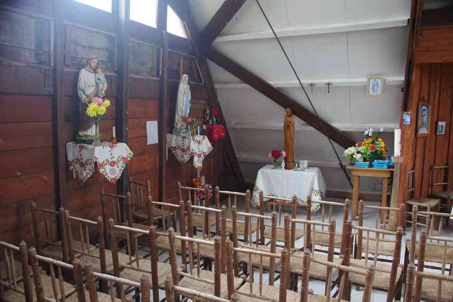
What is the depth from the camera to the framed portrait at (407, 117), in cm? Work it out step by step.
Opposite edges: (407, 111), (406, 125)
Real size across the line of sight ~ 20.1 cm
Size in the image = sqrt((407 - 406)**2 + (125 - 111)**2) = 14 px
Focal length ~ 340 px
Distance from the camera = focal length * real size / size in the image = 340 * 20.1 / 14 = 488.1 cm
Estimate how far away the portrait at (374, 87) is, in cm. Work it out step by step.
Opposite edges: (375, 76), (375, 96)
Real size across the line of sight ~ 28.7 cm
Size in the image = 96 - 76 = 20 px
Distance from the camera = focal length * real size / size in the image = 340 * 28.7 / 20 = 487.9 cm
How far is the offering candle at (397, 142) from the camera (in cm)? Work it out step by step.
Opposite edges: (397, 128), (397, 156)
Real size across the line of sight ~ 40.3 cm
Size in the image = 156 - 128 = 28 px
Distance from the camera = focal length * real size / size in the image = 340 * 40.3 / 28 = 489.4 cm
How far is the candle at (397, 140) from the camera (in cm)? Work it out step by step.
Opposite edges: (397, 128), (397, 156)
Real size across the line of sight ~ 40.2 cm
Size in the image = 156 - 128 = 28 px
Distance from the camera = focal length * real size / size in the image = 340 * 40.2 / 28 = 488.1 cm
